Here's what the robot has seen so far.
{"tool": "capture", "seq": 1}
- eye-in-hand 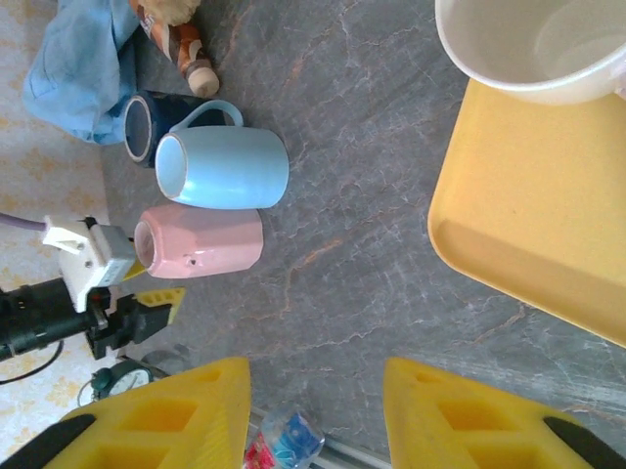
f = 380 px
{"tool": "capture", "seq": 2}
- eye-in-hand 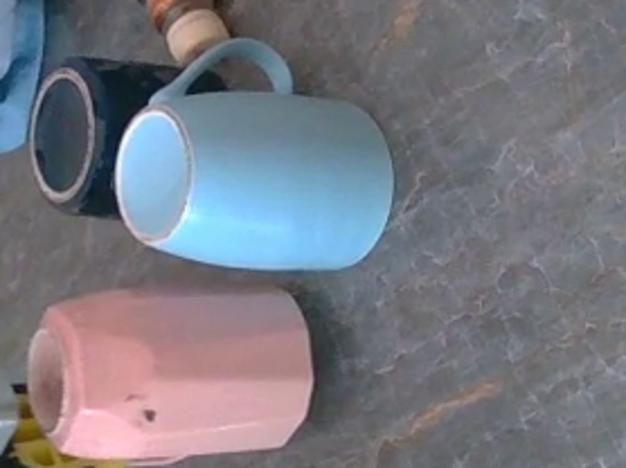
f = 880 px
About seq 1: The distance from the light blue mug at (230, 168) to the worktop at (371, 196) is 13 centimetres.
